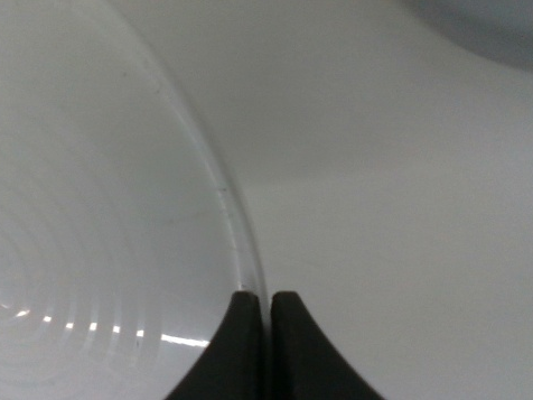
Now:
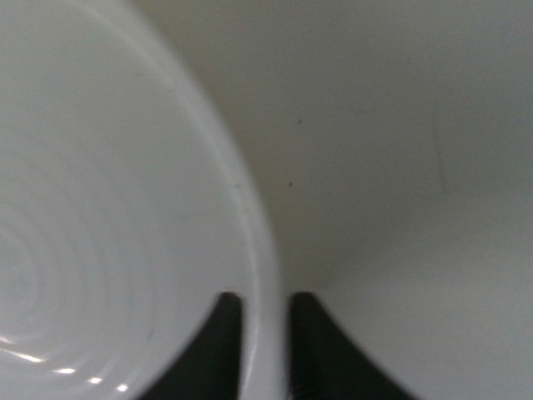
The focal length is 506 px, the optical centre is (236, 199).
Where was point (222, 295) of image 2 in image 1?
on the gripper
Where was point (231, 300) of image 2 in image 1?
on the gripper
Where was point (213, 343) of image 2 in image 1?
on the gripper
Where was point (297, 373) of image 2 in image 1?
on the gripper
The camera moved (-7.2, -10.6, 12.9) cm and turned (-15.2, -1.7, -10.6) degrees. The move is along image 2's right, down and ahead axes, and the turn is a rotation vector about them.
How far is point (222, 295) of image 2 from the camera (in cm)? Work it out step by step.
Match in image 1: it moves with the camera, so can't triangulate
Depth ≈ 11.5 cm
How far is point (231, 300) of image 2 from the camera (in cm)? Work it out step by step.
Match in image 1: it moves with the camera, so can't triangulate
Depth ≈ 11.2 cm
